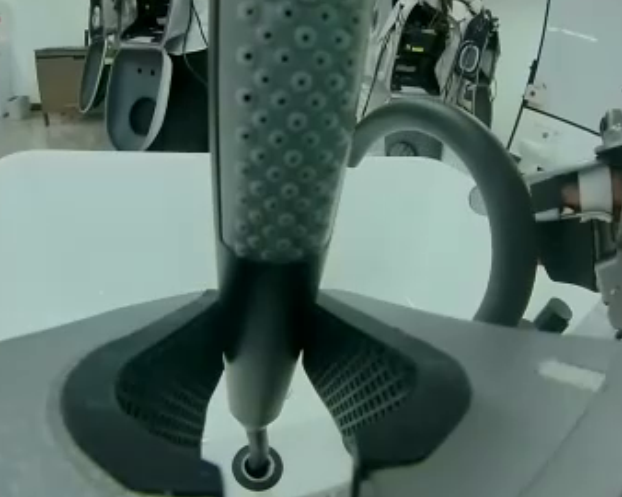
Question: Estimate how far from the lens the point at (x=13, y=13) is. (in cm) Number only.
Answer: 107.6

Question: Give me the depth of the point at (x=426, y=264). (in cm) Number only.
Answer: 98.9

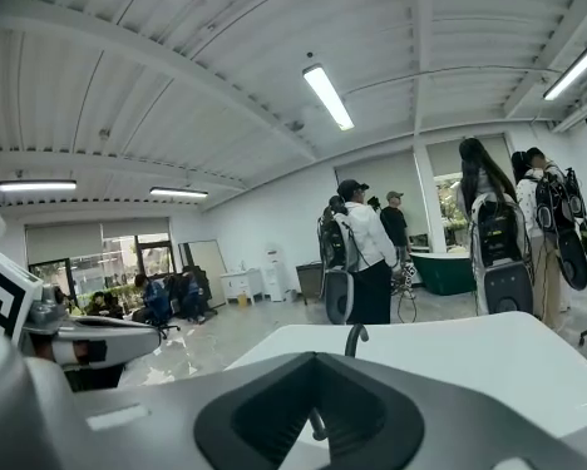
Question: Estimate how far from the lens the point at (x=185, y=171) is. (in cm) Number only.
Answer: 311.7

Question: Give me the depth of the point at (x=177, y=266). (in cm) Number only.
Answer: 440.9

